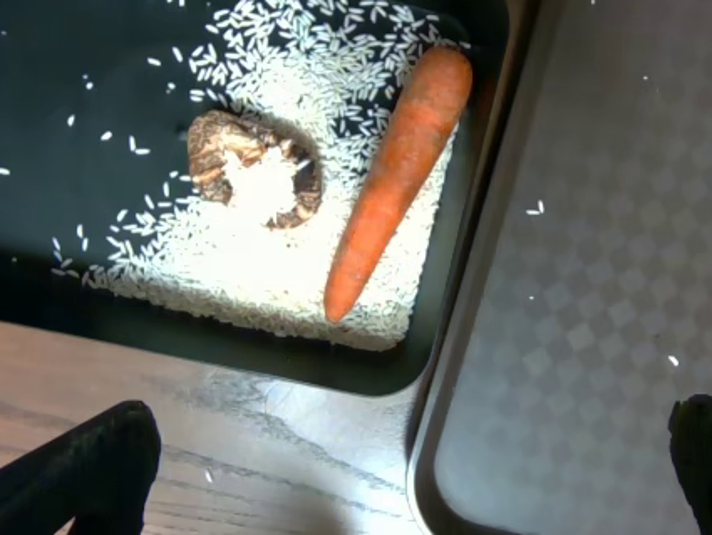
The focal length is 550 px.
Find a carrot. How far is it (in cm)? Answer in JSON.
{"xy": [436, 91], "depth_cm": 23.1}
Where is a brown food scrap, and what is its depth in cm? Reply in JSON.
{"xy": [228, 135], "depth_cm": 23.4}
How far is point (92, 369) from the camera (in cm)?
26.7
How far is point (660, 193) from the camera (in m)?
0.273
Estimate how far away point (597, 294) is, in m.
0.276
